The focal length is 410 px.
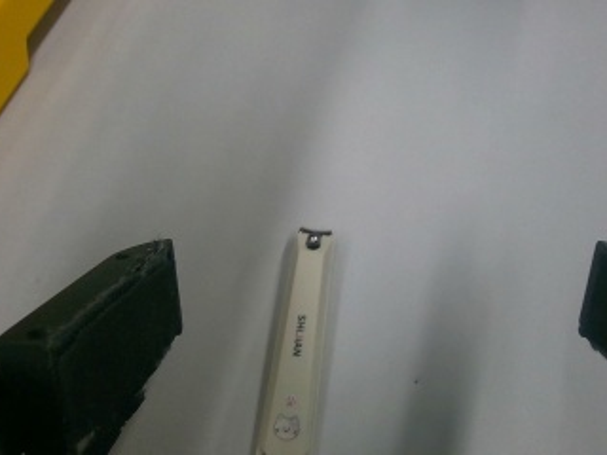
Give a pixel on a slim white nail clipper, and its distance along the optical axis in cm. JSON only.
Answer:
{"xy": [302, 351], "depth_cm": 11.9}

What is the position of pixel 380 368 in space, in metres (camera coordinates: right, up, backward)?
(0.024, -0.044, -0.127)

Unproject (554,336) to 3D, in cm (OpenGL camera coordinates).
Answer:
(8.2, -3.6, -12.7)

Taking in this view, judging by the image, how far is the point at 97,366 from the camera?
0.064 meters

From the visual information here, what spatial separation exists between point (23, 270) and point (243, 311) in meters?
0.076

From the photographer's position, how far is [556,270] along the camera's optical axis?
0.442 feet

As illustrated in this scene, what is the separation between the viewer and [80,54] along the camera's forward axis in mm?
181

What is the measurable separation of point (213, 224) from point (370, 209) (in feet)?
0.184

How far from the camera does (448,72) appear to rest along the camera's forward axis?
16.8 cm

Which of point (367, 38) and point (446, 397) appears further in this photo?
point (367, 38)

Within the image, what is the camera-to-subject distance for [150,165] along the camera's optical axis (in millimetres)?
159

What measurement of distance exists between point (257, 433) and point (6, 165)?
5.22 inches

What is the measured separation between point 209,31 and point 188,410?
15.1cm

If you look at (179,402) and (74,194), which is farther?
(74,194)

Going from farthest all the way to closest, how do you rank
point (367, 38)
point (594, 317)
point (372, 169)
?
point (367, 38), point (372, 169), point (594, 317)

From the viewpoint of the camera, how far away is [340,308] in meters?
0.135

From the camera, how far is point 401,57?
0.172m

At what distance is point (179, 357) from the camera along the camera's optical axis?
0.132 meters
